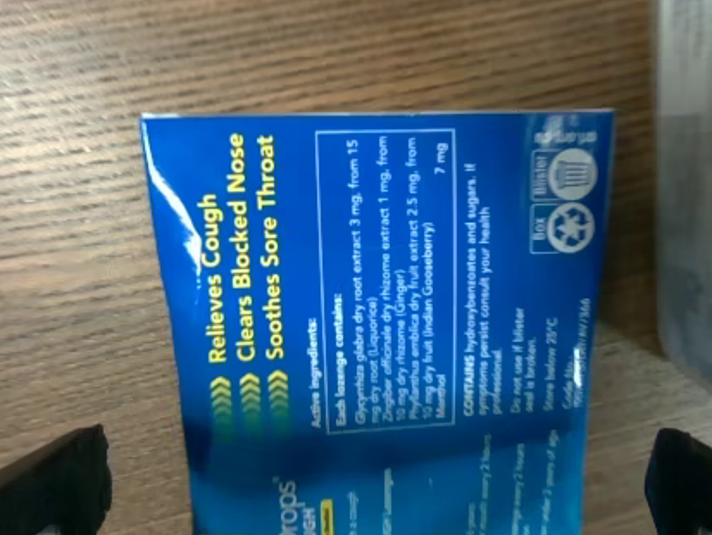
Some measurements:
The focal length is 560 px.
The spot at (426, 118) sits 9.4 centimeters from the camera.
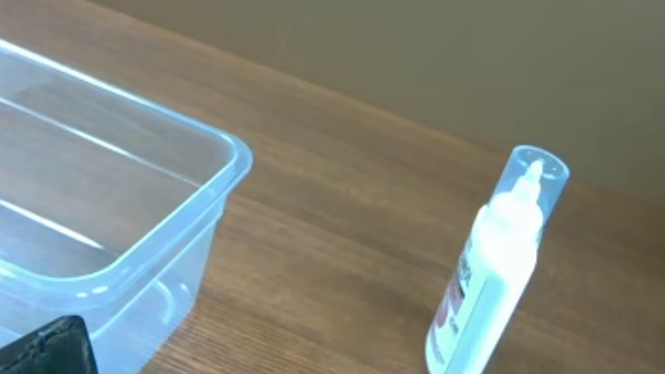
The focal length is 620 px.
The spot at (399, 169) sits 53.7 centimeters from the camera.
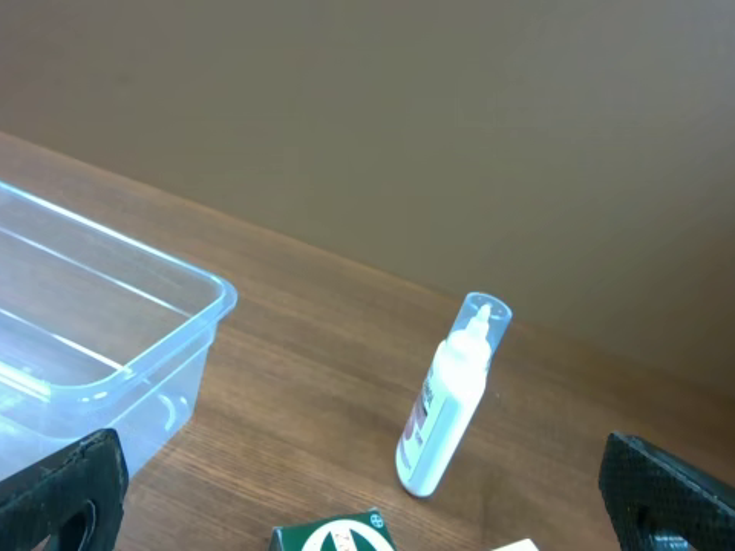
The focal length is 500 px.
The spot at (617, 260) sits 57.0 centimeters from the camera.
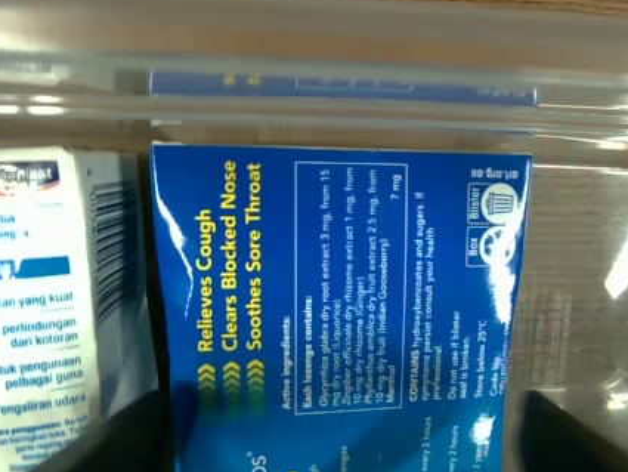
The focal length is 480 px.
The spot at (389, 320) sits 10.1 centimeters from the camera.
